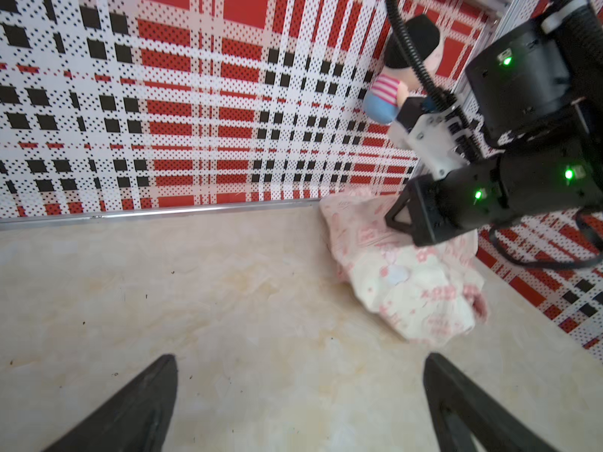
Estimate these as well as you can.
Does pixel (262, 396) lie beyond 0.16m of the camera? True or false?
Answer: true
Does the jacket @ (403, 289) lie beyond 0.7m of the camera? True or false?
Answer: false
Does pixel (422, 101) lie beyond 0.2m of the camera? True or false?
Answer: true
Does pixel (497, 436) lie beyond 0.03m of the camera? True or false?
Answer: true
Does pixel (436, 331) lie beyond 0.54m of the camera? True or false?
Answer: false
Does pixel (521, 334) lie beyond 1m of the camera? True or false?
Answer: false
